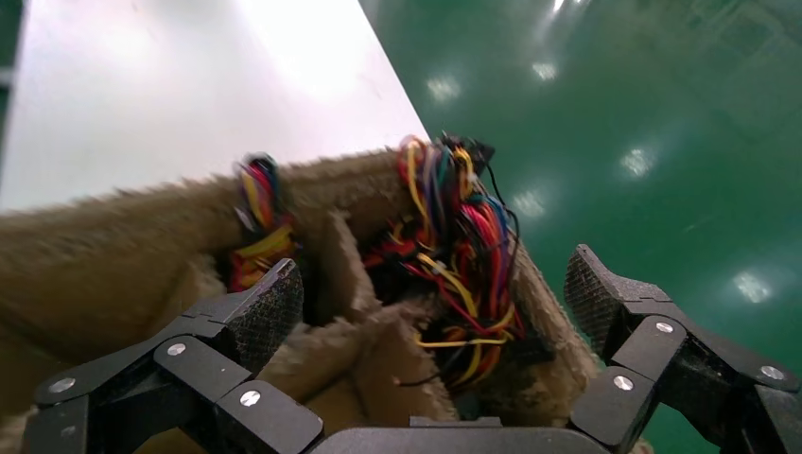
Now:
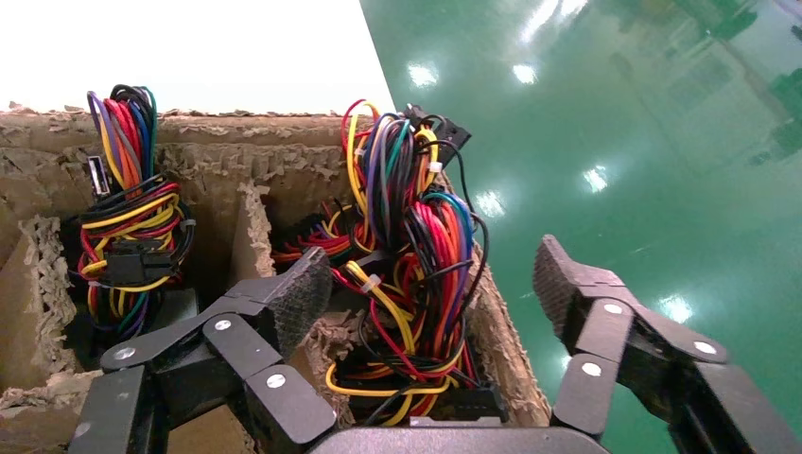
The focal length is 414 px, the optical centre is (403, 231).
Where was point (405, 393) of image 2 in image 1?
[473, 343]
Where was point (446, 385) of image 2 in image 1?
[505, 338]
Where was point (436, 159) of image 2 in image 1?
[472, 171]
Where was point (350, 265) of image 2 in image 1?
[420, 259]
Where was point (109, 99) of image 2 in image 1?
[249, 168]
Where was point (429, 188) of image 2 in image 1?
[471, 194]
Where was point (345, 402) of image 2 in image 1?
[431, 359]
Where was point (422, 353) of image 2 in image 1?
[483, 315]
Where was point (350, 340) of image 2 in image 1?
[427, 315]
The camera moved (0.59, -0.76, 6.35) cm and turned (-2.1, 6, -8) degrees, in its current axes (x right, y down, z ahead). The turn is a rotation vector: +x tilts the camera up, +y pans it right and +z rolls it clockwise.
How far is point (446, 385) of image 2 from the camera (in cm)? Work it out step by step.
Same point in image 1: (505, 338)
Lens distortion: small
Without the rotation = (505, 338) rotated by (2.1, -6, 8) degrees = (445, 330)
Disparity in y = 330 - 385 = -55 px
Pixels from centre = 330 - 231 = 99 px
Depth = (focal length * move down - pixels from centre * move ahead) / disparity = (414 * (-0.76) - 99 * 6.35) / (-55) = (-314.64 - 628.65) / (-55) = -943.29 / (-55) = 17.2 cm
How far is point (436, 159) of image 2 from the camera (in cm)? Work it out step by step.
Same point in image 1: (472, 171)
Lens distortion: small
Without the rotation = (472, 171) rotated by (2.1, -6, 8) degrees = (437, 163)
Disparity in y = 163 - 159 = 4 px, too small to triangulate
Estimated depth ≈ 18.6 cm
